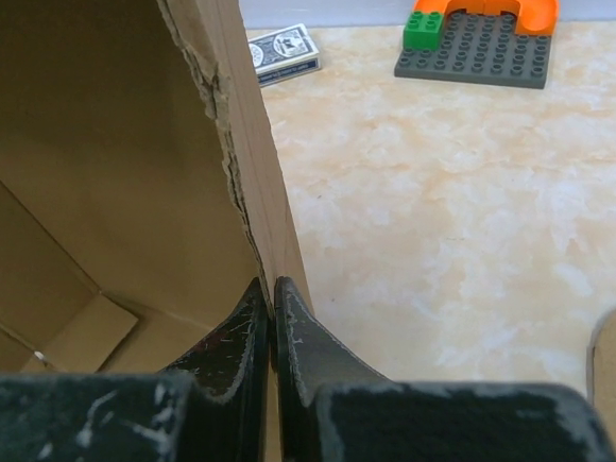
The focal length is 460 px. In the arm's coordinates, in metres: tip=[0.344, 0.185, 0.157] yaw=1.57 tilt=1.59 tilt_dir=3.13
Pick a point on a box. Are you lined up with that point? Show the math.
Box: at (66, 220)
Spot straight below the gripper: (274, 287)
Offset right in the picture: about -0.129 m
Offset up in the picture: about 0.089 m
Picture right, in the arm's axes = (cos(yaw), sin(yaw)) = (cos(1.57), sin(1.57)) = (0.001, 1.000)
Picture up, in the arm's axes = (-sin(yaw), cos(yaw)) = (-1.000, 0.001)
Move = offset right * picture right + offset up * picture up = -0.129 * (0.001, 1.000) + 0.089 * (-1.000, 0.001) = (-0.089, -0.129) m
Goal = tip + move = (0.344, 0.185) + (-0.089, -0.129) = (0.255, 0.056) m
Length of the move = sqrt((-0.089)^2 + (-0.129)^2) = 0.157 m
Lined up (within 0.02 m)? 0.157 >= 0.02, so no
